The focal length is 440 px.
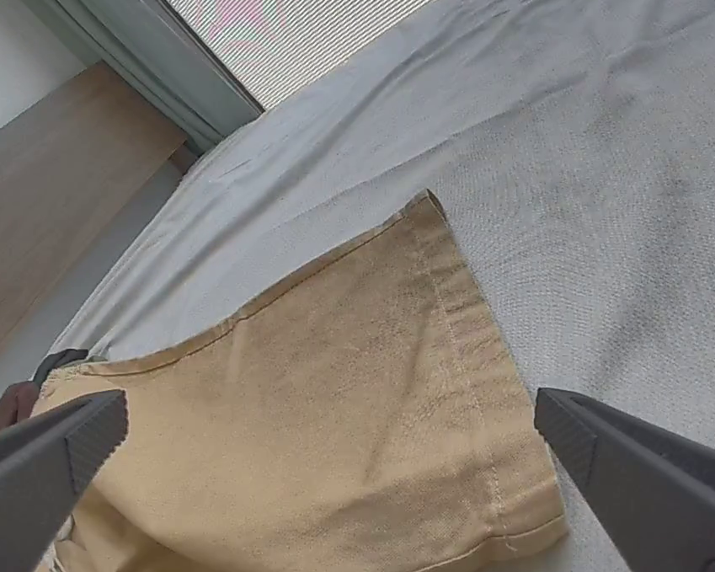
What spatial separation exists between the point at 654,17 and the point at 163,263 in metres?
0.73

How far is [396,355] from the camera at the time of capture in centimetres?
23.4

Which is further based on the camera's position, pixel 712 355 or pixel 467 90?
pixel 467 90

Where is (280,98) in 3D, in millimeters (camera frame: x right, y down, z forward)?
(-235, -562, 1224)

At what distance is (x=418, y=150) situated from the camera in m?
0.37

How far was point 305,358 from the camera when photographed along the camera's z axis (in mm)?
285

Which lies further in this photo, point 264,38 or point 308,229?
point 264,38

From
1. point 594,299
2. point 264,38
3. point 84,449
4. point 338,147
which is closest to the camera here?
point 84,449

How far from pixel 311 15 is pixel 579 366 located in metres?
1.15

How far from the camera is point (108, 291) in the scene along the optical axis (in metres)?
0.86

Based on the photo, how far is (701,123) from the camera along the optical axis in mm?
180

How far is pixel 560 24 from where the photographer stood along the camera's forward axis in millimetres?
344

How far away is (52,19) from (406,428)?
154.9 centimetres

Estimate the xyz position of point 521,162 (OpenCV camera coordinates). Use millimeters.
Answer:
(108, -76, 267)

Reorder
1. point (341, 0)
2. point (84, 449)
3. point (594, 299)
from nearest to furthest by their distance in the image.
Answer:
point (84, 449) → point (594, 299) → point (341, 0)

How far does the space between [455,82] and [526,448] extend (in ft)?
1.25

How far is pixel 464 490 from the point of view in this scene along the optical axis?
0.14 meters

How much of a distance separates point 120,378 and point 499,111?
45.0 cm

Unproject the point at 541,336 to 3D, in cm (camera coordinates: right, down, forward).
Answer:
(7.8, 2.4, 18.5)

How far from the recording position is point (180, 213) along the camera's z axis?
935 millimetres

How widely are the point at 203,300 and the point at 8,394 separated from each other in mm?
365

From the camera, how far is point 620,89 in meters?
0.24

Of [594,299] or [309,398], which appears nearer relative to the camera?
[594,299]
